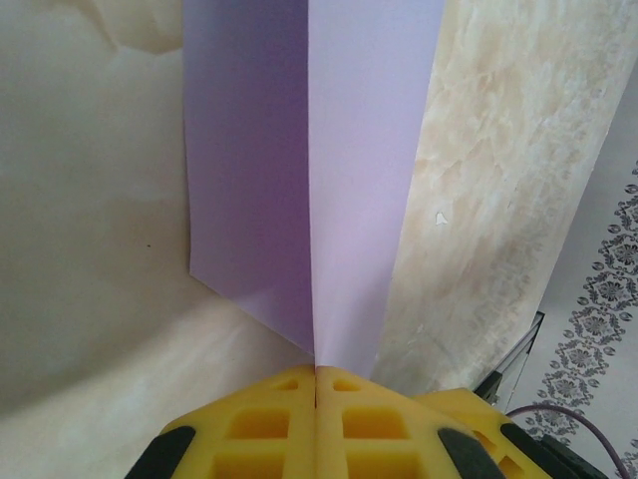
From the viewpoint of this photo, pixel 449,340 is 290 mm away.
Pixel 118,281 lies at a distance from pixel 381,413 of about 62 mm.
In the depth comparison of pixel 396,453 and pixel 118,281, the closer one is pixel 396,453.
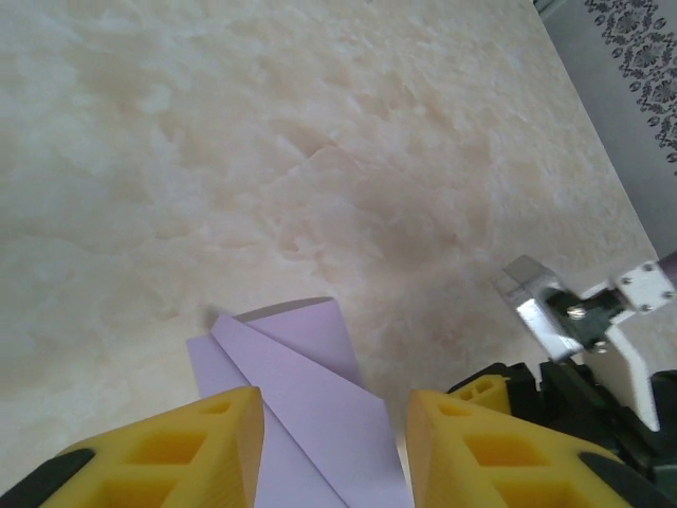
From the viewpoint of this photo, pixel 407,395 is 277 mm away.
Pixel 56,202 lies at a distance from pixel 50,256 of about 29 mm.
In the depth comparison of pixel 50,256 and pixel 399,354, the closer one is pixel 50,256.
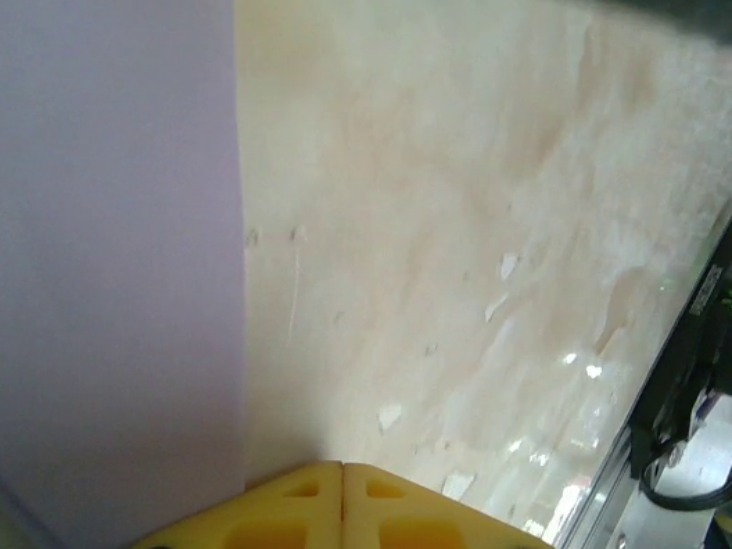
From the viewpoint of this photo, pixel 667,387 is 272 mm away.
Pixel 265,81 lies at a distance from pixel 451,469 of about 100 mm.
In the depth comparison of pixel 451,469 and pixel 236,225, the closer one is pixel 236,225.
